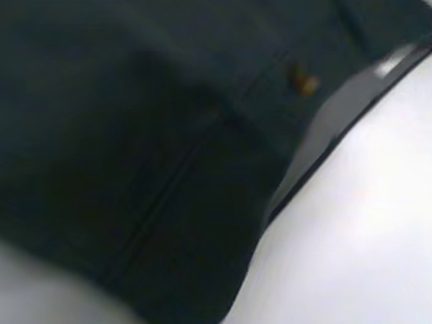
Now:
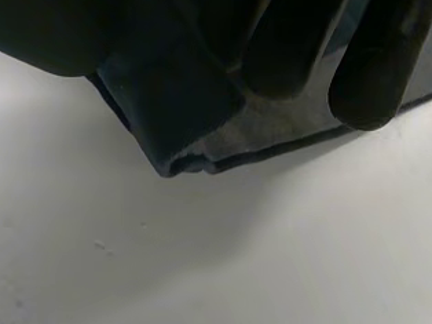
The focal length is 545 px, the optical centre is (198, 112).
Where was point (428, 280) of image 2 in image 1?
out of view
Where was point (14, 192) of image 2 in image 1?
out of view
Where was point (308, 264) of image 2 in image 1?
out of view
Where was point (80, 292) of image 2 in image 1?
out of view
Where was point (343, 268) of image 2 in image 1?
out of view
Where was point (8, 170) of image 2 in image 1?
out of view
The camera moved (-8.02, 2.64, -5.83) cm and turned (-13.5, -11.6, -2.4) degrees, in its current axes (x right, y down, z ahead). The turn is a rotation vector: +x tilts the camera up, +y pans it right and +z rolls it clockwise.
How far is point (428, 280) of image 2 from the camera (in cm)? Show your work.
Same point in image 1: out of view, so can't triangulate
Depth by eye: about 22.3 cm
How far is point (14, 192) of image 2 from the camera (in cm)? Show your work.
Same point in image 1: out of view, so can't triangulate
Depth by eye: about 19.5 cm
